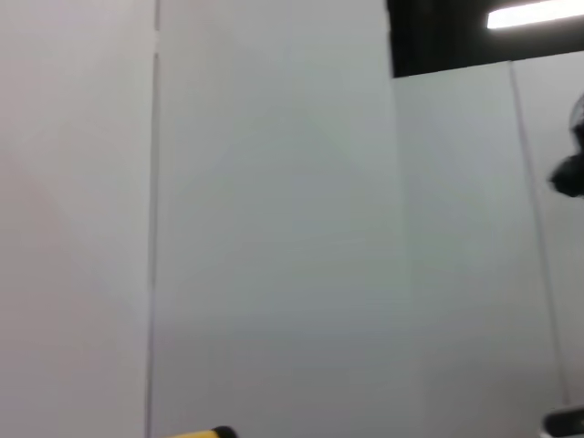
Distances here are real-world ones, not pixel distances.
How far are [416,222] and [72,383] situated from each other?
3.050ft

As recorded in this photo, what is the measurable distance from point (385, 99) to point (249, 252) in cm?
30.2

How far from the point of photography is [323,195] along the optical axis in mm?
797

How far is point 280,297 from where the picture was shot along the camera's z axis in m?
0.768

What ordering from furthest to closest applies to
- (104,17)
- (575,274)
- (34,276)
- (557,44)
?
1. (557,44)
2. (575,274)
3. (104,17)
4. (34,276)

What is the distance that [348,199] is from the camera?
0.793m

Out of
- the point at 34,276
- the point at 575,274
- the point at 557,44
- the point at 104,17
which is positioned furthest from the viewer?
the point at 557,44

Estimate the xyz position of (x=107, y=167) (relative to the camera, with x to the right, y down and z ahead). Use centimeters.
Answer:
(-23.1, -7.0, 72.2)

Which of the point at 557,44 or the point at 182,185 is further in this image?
the point at 557,44

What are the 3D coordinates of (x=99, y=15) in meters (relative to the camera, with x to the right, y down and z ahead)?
(-0.244, -0.272, 0.738)

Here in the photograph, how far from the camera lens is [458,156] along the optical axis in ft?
4.521

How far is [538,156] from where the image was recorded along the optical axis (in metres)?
1.364

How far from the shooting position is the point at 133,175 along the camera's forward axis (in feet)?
2.558

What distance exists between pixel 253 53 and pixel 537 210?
0.801 m

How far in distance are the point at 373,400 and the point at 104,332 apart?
1.153 feet

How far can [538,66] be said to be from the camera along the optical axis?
143.3 cm

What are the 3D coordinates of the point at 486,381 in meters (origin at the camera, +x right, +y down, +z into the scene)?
(0.324, 0.259, 0.906)

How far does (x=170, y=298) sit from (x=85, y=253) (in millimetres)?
158

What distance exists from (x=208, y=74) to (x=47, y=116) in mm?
301

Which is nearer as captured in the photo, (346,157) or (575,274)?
(346,157)

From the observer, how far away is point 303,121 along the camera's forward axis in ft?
2.717

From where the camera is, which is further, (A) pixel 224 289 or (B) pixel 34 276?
(A) pixel 224 289

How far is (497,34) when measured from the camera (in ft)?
11.341
